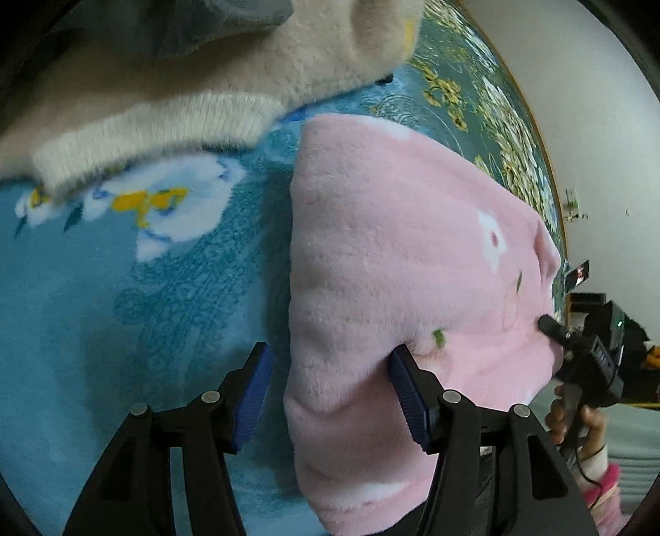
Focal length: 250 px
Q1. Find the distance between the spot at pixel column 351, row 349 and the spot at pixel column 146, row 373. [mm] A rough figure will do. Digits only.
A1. 115

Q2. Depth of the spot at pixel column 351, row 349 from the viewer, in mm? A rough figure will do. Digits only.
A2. 109

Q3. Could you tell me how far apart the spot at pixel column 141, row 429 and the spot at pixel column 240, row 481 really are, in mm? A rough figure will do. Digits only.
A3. 118

